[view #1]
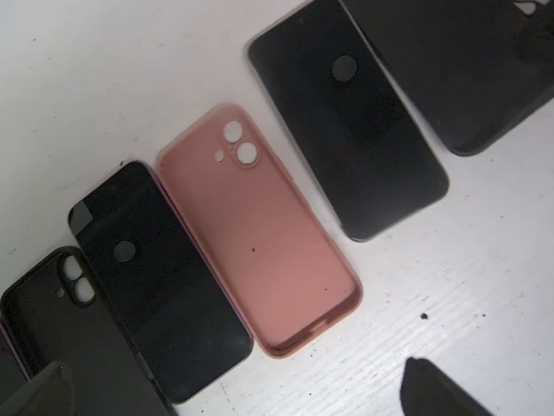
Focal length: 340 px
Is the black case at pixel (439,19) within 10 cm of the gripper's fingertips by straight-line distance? no
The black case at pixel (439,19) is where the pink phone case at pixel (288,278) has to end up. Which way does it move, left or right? right
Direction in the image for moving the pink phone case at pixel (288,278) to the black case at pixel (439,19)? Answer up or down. up
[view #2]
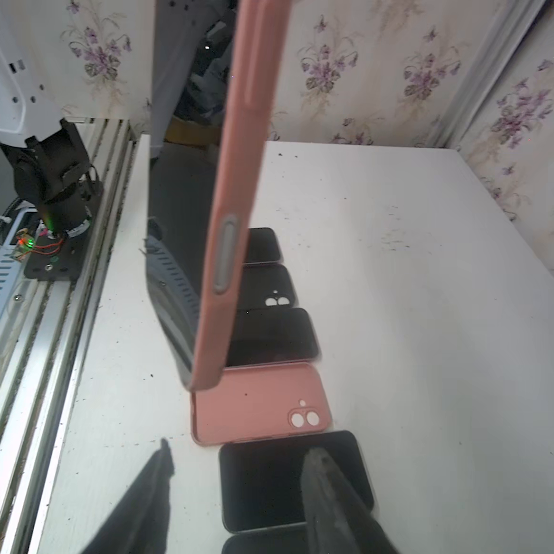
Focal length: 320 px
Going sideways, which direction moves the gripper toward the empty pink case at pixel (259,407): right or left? right
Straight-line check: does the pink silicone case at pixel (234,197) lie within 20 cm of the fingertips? yes
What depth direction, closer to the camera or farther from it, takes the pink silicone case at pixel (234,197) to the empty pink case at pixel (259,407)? farther
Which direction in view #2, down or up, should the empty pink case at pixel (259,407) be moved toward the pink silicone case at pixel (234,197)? up
